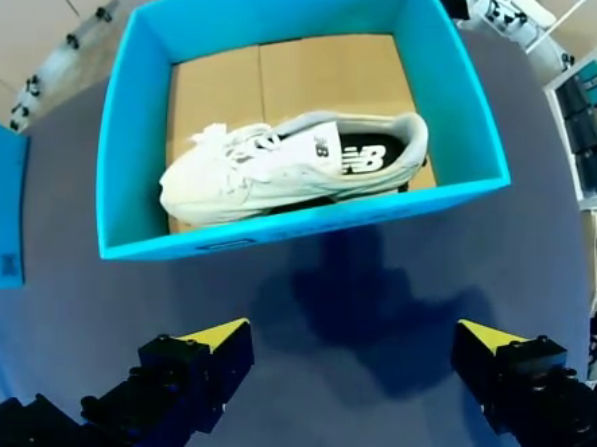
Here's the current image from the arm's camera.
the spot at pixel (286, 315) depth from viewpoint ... 13 inches
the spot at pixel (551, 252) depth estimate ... 13 inches
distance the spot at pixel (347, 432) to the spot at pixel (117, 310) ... 14 inches
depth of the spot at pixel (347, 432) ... 12 inches
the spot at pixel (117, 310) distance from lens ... 13 inches
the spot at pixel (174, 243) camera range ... 8 inches
